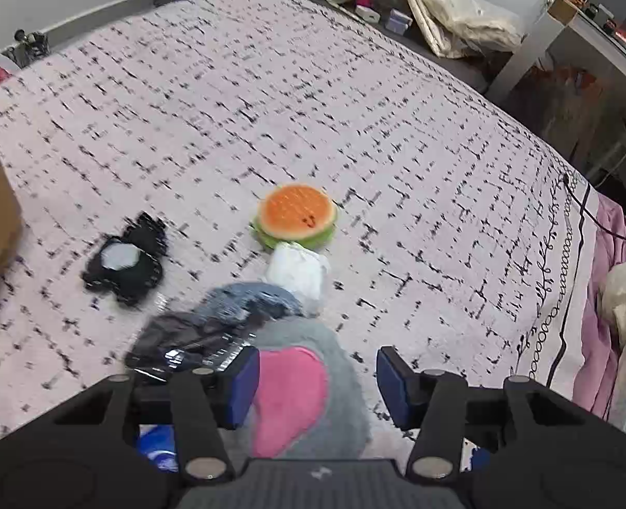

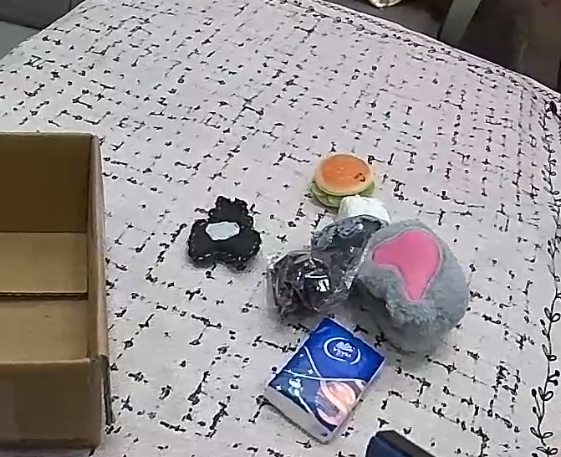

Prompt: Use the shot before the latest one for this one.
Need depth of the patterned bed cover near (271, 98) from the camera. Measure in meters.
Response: ~0.395m.

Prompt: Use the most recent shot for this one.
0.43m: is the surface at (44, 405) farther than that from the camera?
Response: No.

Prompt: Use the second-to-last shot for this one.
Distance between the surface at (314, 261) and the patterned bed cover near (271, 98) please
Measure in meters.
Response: ~0.227m.

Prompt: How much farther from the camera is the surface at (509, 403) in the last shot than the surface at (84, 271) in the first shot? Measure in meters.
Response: 0.205m.

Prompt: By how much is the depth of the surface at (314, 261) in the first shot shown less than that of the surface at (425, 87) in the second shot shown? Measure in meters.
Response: 0.513m.

